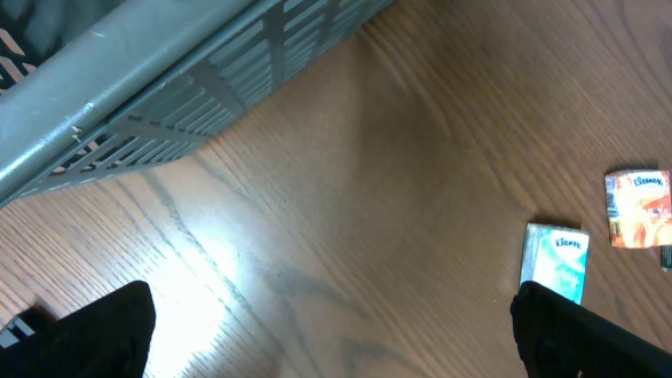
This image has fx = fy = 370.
<question>I need the approach-axis distance from the fingertips to the snack bag at column 639, row 188. Report lengths in cm. Return JSON.</question>
<answer>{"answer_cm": 24.2}</answer>
<question>I need the approach-axis distance from the fingertips to the pale green packet at column 554, row 245. Report lengths in cm. Return JSON.</question>
<answer>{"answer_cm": 20.9}</answer>
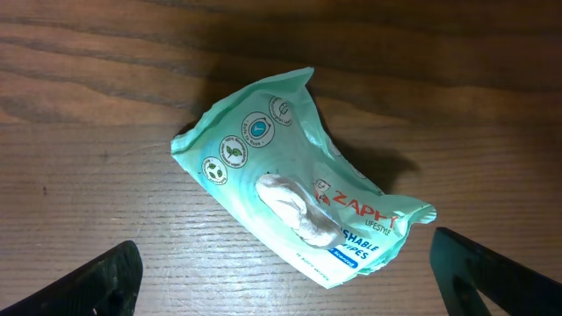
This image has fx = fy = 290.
<question>I need the approach-axis distance from the fingertips to the pale green packet at column 258, row 135. Report lengths in cm. Return JSON.</question>
<answer>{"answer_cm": 3.8}</answer>
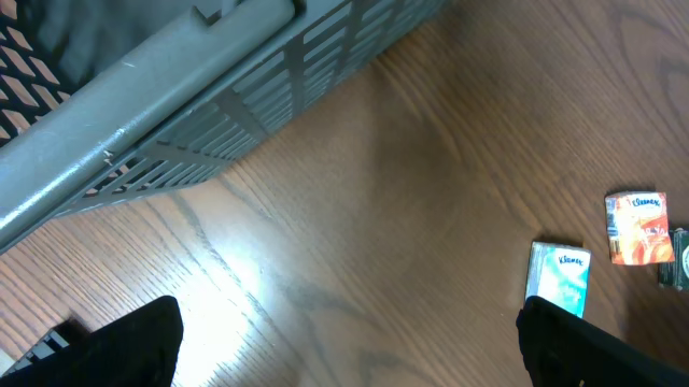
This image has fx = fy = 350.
<question>I need the approach-axis distance from the fingertips to the grey basket at column 197, row 85. Report lengths in cm. Return JSON.</question>
<answer>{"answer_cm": 4.7}</answer>
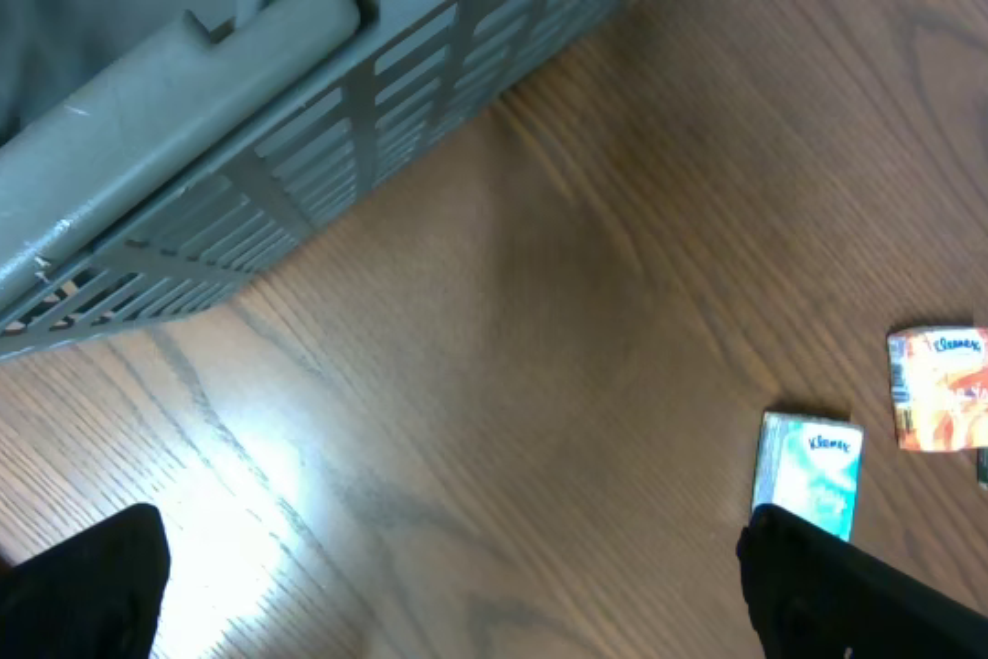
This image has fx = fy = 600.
<question>I need the approach-axis distance from the fingertips to the pale green packet at column 813, row 447. Report lengths in cm. Return JSON.</question>
<answer>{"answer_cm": 20.9}</answer>
